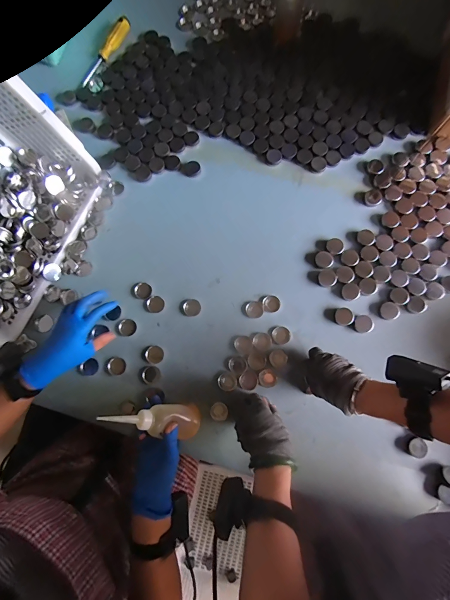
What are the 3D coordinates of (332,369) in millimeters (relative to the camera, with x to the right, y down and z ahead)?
(178, 116, 507)

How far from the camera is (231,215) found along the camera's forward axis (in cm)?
63.7

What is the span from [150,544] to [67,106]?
88.6cm

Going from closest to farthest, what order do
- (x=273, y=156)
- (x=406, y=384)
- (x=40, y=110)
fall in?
1. (x=406, y=384)
2. (x=40, y=110)
3. (x=273, y=156)

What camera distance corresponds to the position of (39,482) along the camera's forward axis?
56.9 centimetres

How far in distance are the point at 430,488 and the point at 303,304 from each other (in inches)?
14.97

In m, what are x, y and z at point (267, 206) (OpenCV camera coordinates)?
(0.089, -0.198, 0.648)

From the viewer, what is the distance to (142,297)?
609mm

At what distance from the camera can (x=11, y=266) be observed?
1.983 ft

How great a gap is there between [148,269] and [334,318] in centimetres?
38.0

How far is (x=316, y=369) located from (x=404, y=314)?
224 mm

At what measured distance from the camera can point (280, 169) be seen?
66.1 cm

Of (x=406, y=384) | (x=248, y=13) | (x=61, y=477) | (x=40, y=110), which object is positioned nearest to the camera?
(x=406, y=384)

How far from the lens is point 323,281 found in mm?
609

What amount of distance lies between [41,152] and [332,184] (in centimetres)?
60.1

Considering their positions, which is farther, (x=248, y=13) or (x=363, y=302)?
(x=248, y=13)

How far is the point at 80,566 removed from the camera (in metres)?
0.395

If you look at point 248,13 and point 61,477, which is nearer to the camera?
point 61,477

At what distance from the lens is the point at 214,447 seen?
0.543 m

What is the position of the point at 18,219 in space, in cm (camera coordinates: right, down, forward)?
(-41.8, -16.3, 62.0)

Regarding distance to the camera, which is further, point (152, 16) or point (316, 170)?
point (152, 16)

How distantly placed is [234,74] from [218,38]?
11.8 cm

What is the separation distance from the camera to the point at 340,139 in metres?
0.666
